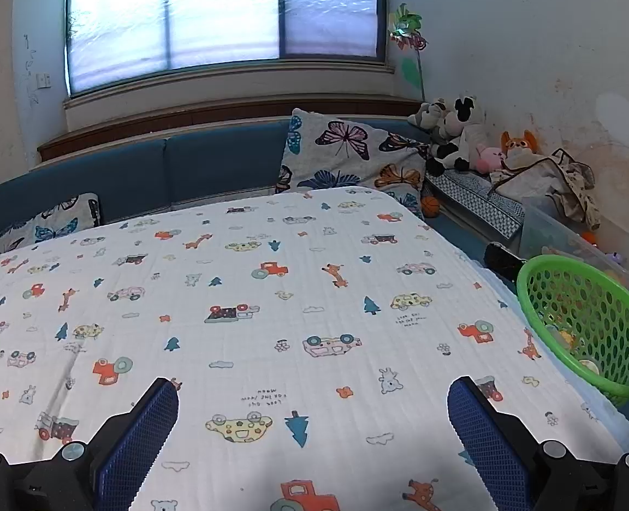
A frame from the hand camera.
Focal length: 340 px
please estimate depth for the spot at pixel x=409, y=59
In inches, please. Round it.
59 inches
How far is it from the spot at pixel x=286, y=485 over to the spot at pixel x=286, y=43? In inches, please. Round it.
86 inches
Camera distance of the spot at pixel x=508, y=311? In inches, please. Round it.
13 inches
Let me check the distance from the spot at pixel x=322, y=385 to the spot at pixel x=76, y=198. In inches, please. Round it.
52 inches
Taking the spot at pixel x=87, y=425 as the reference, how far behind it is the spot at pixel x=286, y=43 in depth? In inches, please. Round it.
62 inches
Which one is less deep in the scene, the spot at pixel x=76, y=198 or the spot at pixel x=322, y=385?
the spot at pixel x=322, y=385
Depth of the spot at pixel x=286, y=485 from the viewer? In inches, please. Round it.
7 inches
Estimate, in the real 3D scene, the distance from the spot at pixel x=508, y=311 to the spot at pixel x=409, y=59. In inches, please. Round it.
63 inches
